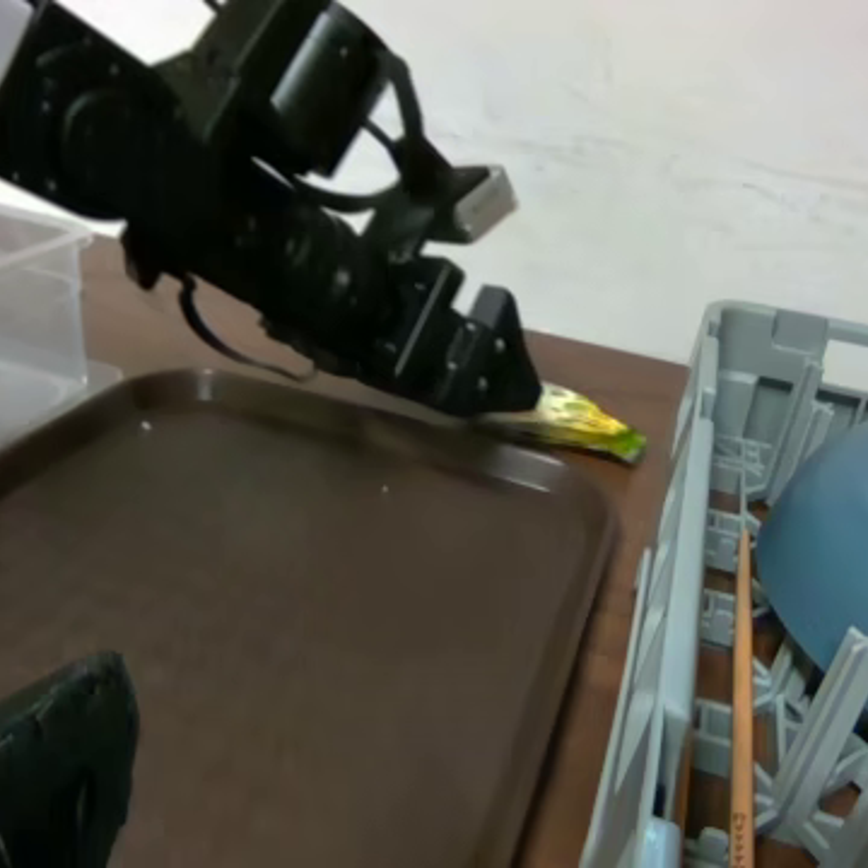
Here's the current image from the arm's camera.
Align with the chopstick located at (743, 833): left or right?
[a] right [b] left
a
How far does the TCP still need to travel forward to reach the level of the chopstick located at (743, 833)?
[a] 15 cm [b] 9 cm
b
